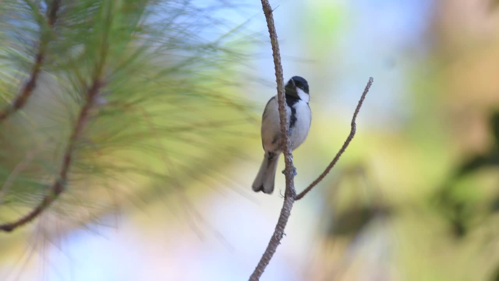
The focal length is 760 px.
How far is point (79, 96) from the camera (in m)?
0.540
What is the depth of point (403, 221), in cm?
93.0
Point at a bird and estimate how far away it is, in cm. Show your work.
Position in the image: (274, 130)
Opposite edges: (259, 191), (303, 78)
Span in pixels = √((303 - 259)² + (191 - 78)²) = 121 px
Physical span ≈ 12.2 cm
Depth = focal length · physical span / span in pixels = 760 · 12.2 / 121 = 76.6 cm
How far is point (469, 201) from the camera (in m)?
0.820
